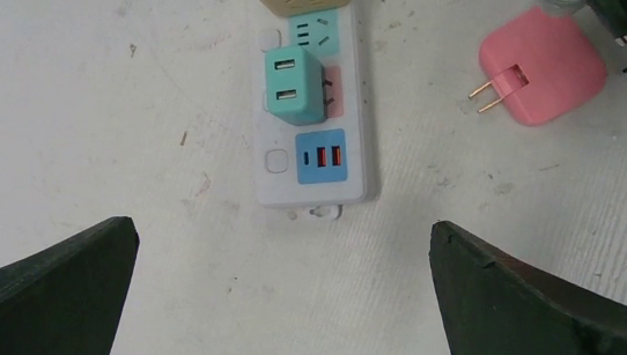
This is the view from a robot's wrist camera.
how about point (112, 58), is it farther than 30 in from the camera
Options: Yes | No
No
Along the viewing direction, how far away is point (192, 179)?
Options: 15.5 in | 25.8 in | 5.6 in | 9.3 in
15.5 in
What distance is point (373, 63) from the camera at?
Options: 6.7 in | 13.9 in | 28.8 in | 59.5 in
13.9 in
